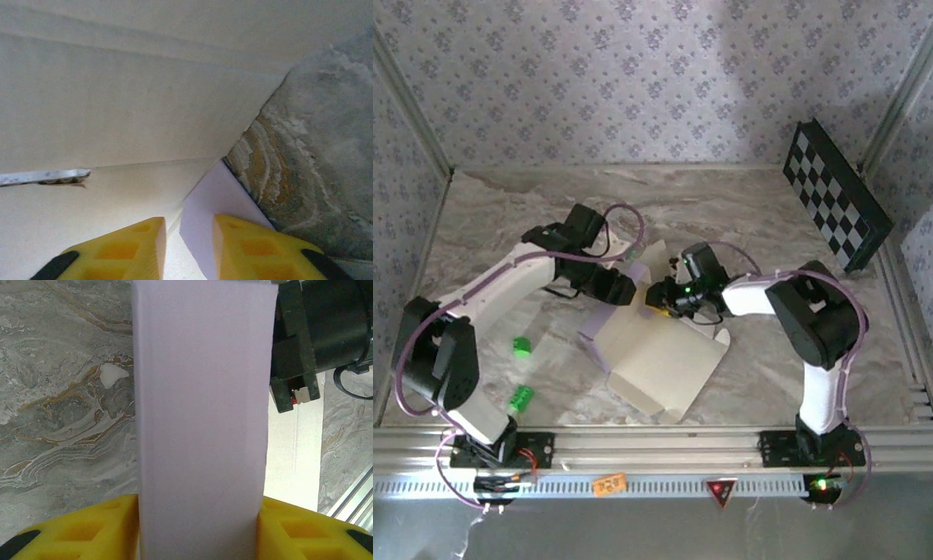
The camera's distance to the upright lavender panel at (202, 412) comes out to 2.5 inches.
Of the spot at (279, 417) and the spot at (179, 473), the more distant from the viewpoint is the spot at (279, 417).
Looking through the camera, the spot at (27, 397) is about 6.5 inches away.
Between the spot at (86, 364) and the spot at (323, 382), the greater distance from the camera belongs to the spot at (323, 382).
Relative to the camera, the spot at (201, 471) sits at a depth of 2.6 inches.
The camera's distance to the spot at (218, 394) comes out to 2.5 inches.
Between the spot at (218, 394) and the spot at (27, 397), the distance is 6.2 inches.
